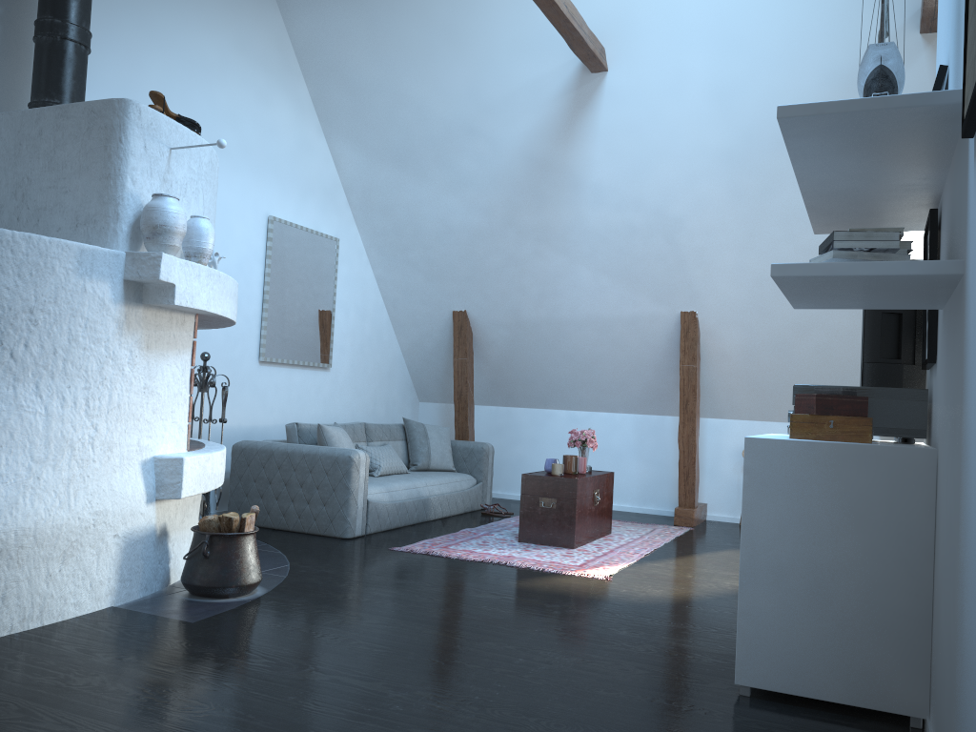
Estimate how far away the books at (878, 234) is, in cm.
270.8
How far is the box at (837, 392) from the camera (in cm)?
311.4
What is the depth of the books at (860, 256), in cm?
248.9
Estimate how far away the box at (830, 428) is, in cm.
310.4
